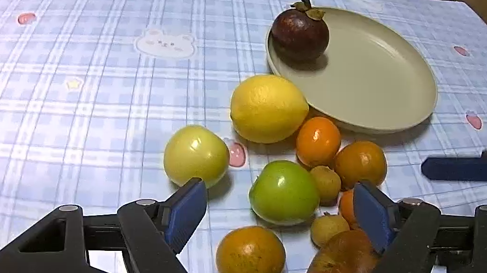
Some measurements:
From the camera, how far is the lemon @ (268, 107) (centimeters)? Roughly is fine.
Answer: 26 cm or so.
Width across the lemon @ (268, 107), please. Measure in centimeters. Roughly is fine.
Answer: I'd say 6 cm.
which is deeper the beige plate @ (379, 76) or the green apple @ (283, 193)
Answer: The beige plate, by depth.
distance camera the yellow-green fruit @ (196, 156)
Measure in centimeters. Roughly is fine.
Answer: It's about 22 cm away.
